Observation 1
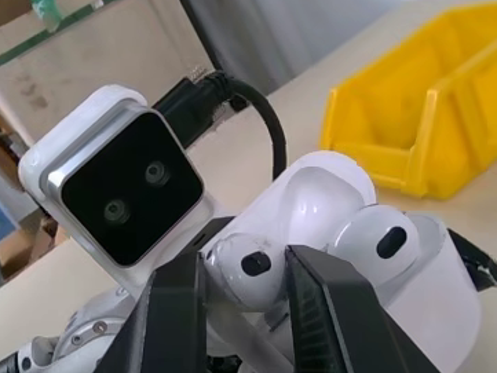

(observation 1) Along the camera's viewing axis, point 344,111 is 18.7 in out.
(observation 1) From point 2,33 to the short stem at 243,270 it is 39.8 in.
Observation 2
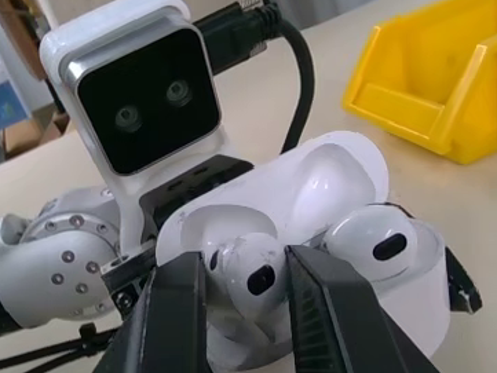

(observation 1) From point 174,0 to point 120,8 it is 4.4 in.
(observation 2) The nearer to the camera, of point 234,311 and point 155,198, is point 234,311.
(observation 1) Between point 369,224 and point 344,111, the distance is 14.7 in.
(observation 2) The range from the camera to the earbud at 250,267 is 3.9 in.
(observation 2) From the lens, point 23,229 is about 10.1 in away.
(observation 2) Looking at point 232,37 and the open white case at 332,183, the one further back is point 232,37.
